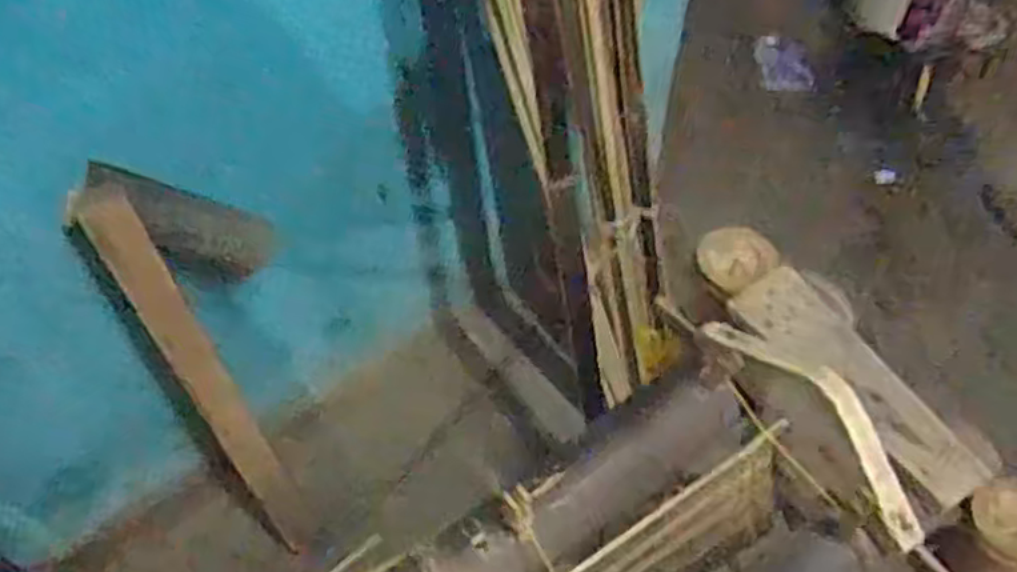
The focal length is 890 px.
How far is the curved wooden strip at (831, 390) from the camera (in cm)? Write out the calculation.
Edge pixels: (711, 321), (923, 546)
True size: about 20.5 cm
Size in the image = sqrt((923 - 711)^2 + (546 - 321)^2) = 309 px
Distance = focal length * true size / size in the image = 890 * 20.5 / 309 = 59.0 cm
